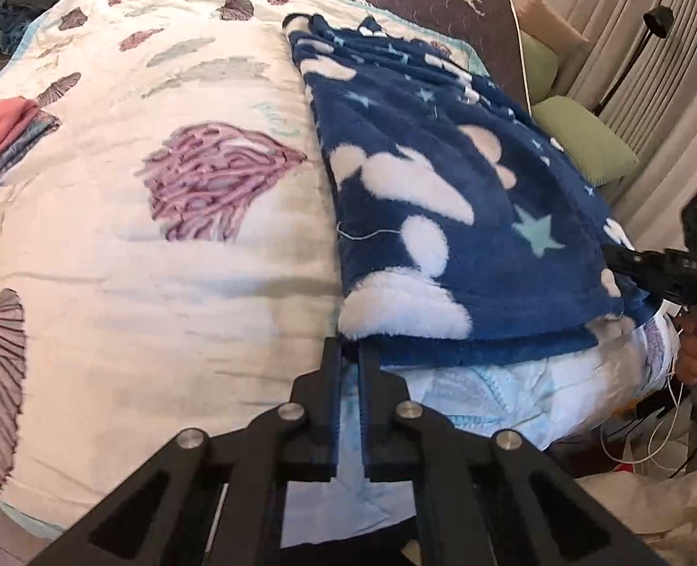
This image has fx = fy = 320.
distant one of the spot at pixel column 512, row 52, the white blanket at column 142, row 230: spot at pixel column 512, row 52
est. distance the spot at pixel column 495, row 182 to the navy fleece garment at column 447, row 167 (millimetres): 44
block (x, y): block not found
